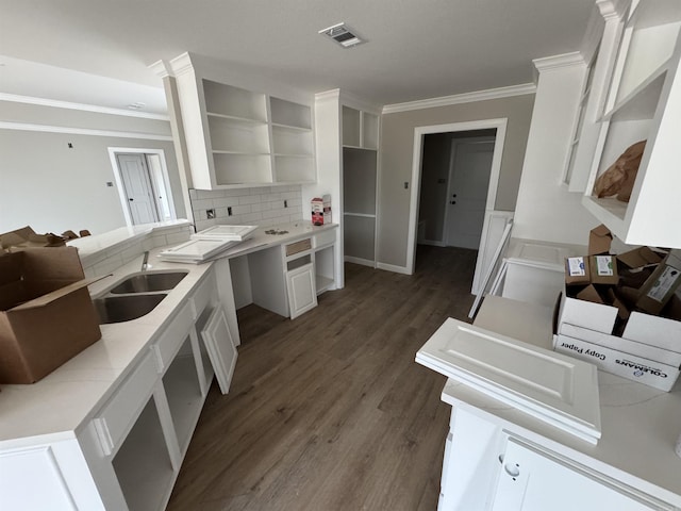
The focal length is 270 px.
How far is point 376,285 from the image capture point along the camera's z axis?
3.74 m

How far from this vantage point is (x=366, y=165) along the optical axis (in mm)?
4039

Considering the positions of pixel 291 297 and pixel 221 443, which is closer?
pixel 221 443

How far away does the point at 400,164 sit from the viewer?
12.3 feet

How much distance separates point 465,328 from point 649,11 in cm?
134

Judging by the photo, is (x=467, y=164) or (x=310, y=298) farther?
(x=467, y=164)

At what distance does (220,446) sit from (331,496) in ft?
2.29

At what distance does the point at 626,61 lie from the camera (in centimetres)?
120

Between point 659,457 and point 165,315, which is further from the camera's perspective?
point 165,315

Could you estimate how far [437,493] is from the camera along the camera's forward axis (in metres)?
1.36

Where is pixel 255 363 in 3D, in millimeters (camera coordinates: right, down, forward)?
(-697, 890, 2256)

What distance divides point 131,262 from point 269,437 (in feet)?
5.24

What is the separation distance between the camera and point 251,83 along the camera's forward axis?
251 centimetres

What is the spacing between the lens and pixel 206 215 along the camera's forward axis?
2619mm

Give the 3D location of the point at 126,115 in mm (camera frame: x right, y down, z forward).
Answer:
(-3661, -2389, 4676)

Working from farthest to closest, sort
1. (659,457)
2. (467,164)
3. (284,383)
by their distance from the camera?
(467,164) → (284,383) → (659,457)

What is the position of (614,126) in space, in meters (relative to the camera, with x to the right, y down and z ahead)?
(1.31, -0.62, 1.31)

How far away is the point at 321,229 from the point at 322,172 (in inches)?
29.3

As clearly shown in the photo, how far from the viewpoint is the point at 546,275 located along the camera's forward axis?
1.84m

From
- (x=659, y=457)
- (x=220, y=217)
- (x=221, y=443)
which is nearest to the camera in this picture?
(x=659, y=457)

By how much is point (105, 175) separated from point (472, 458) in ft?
20.4

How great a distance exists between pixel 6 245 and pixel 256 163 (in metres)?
2.11

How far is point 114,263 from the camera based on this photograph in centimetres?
190
